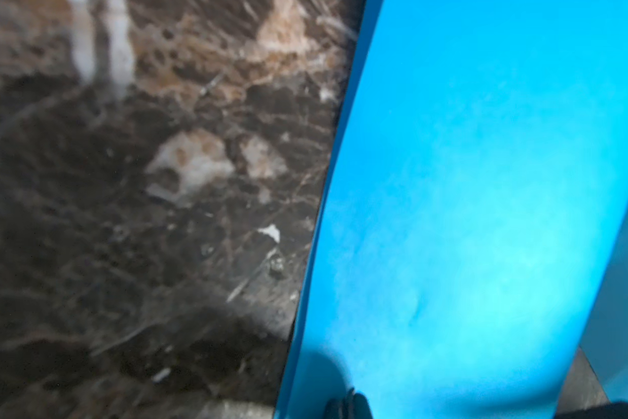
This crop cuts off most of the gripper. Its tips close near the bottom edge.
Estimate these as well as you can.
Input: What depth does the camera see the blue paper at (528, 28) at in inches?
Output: 3.5
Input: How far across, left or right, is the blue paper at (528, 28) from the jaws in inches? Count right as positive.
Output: +2.0
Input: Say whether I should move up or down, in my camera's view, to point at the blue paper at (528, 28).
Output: up
